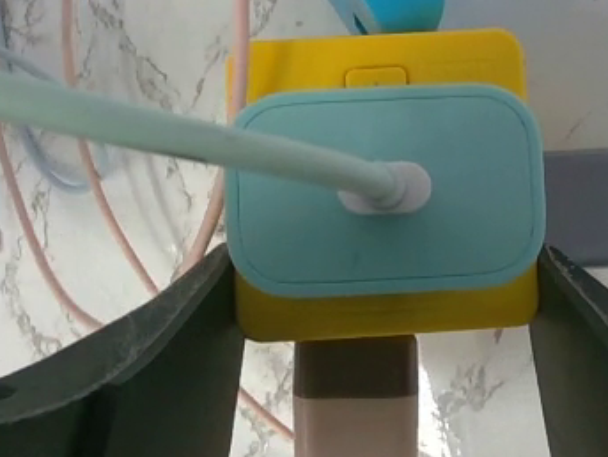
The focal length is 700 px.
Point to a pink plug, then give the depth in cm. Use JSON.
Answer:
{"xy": [357, 438], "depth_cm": 14.7}

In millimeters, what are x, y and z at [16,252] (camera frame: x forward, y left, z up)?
(283, 109, -8)

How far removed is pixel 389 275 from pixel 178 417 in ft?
0.119

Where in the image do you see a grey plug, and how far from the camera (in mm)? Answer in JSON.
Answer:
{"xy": [607, 206], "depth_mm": 147}

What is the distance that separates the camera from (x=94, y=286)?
26.9 cm

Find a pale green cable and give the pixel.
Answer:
[31,101]

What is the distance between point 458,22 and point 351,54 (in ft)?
0.245

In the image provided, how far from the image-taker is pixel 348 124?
0.107 metres

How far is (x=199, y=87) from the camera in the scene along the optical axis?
23.5cm

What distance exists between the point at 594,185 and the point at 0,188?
22.4cm

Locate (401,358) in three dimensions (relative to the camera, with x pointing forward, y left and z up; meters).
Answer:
(0.144, -0.020, -0.027)

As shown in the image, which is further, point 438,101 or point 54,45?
point 54,45

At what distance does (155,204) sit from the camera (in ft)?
0.823

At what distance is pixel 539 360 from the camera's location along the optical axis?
0.437 ft

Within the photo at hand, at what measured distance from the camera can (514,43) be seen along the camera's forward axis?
12.9cm

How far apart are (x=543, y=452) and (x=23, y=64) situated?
0.223m

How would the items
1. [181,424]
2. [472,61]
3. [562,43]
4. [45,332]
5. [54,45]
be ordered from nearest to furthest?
[181,424] → [472,61] → [562,43] → [54,45] → [45,332]

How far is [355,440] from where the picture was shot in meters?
0.147

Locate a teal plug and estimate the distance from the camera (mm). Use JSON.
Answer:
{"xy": [385, 192], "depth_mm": 101}

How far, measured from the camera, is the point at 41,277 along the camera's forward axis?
280mm

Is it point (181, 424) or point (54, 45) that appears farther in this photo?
point (54, 45)
